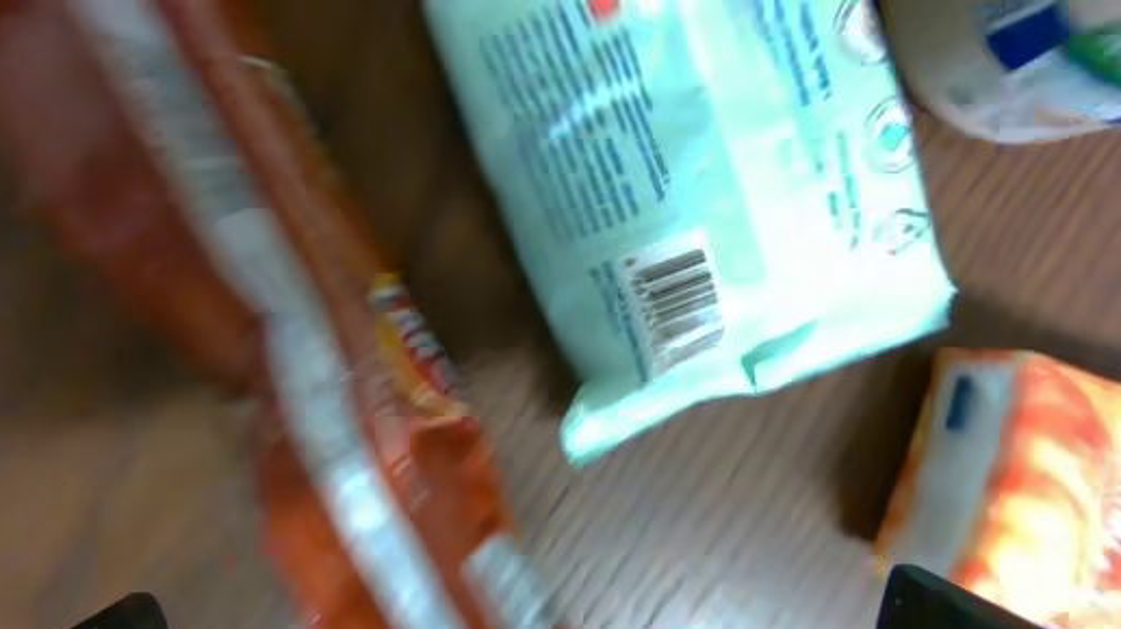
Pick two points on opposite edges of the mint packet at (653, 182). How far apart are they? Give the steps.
Actual span ≈ 7.7 cm
Edges: (510, 229), (902, 103)
Span in the image = √((902 − 510)² + (229 − 103)²) = 412 px
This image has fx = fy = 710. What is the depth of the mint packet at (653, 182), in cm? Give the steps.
Distance = focal length × actual span / span in the image = 710 × 7.7 / 412 = 13.3 cm
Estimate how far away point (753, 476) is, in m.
0.162
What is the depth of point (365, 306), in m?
0.123
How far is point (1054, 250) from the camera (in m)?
0.165
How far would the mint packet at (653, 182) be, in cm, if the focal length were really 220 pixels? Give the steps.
Distance = focal length × actual span / span in the image = 220 × 7.7 / 412 = 4.1 cm
